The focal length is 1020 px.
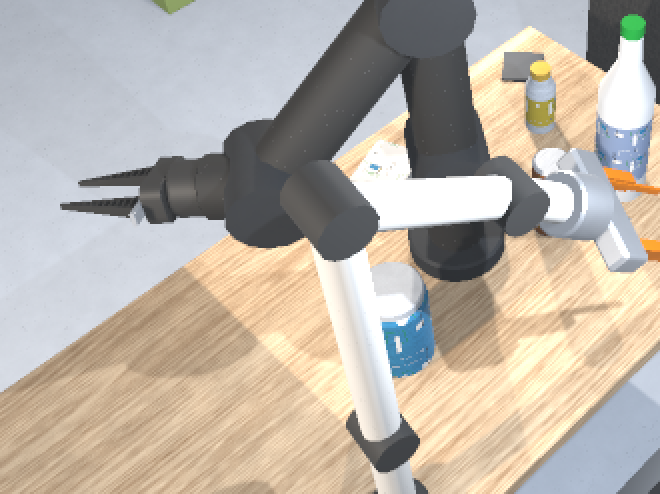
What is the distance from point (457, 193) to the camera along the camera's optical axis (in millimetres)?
843

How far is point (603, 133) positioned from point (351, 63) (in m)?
0.43

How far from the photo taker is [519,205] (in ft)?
2.92

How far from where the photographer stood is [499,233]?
54.20 inches

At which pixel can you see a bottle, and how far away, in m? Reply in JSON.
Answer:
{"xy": [541, 99], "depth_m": 1.465}

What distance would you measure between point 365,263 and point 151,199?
45.4 centimetres

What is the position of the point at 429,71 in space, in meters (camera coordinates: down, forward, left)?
(-0.193, 1.114, -0.108)

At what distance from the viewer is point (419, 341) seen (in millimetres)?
1251

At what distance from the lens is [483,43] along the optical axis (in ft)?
8.83

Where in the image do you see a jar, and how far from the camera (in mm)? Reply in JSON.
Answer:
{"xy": [405, 317], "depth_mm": 1206}

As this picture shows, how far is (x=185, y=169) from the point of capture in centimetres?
120.1

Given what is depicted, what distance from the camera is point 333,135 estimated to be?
1.13 metres

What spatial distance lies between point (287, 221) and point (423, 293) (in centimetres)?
18.2

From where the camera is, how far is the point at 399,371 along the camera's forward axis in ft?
4.22

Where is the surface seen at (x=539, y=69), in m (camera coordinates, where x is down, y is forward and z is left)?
(-0.258, 1.447, -0.300)
